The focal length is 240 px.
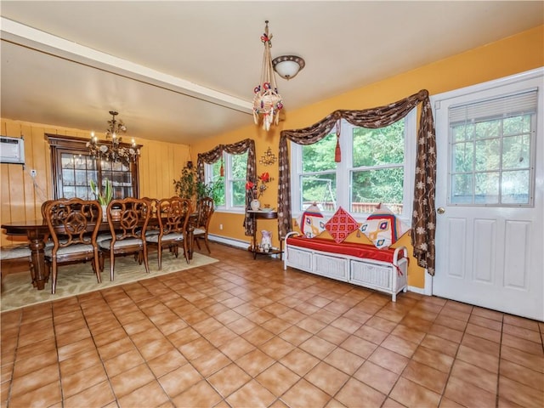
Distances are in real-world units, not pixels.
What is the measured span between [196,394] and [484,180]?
2.97m

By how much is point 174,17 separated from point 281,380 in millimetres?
2700

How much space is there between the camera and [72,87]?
9.94 ft

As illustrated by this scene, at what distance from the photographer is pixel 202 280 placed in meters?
3.11

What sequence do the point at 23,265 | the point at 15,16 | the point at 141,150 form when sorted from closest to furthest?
the point at 15,16, the point at 23,265, the point at 141,150

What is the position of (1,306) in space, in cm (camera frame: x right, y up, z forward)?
(-266, -101, 240)

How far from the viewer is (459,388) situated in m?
1.38

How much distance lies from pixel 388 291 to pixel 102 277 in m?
3.52

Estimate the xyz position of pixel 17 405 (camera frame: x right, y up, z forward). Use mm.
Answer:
(-1332, -1056, 1273)

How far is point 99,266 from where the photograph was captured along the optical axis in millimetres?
3320

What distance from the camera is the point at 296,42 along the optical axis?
2234mm

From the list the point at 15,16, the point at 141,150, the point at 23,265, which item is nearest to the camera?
the point at 15,16

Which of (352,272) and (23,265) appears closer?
(352,272)

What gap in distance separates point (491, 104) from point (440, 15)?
0.99m

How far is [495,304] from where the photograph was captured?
2293 millimetres

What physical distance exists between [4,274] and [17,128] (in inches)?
104

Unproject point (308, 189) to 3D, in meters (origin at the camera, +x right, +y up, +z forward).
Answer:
(0.59, 0.24, 3.91)

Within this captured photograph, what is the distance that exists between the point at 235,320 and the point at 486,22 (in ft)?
10.7

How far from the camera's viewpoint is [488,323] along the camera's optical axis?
208cm

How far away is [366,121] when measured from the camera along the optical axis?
2.98 meters

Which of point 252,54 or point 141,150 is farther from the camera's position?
point 141,150

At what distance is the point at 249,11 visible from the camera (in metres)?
1.85

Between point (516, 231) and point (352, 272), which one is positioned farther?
point (352, 272)
